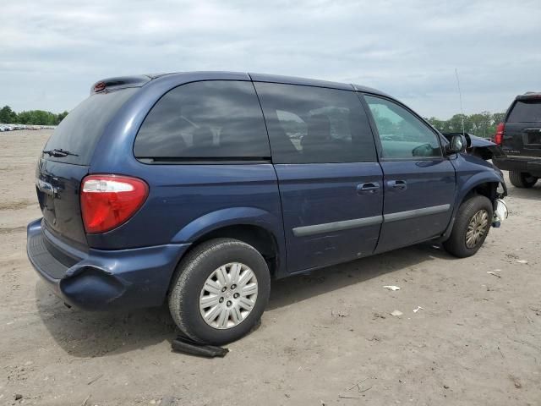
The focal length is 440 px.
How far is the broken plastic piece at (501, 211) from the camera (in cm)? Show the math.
Edge pixels: (502, 199), (497, 227)
Actual size: about 35.2 cm
Size in pixels = sqrt((502 - 497)^2 + (227 - 199)^2) = 28 px
Distance from the camera = focal length * actual size / size in pixels = 440 * 35.2 / 28 = 553.1 cm
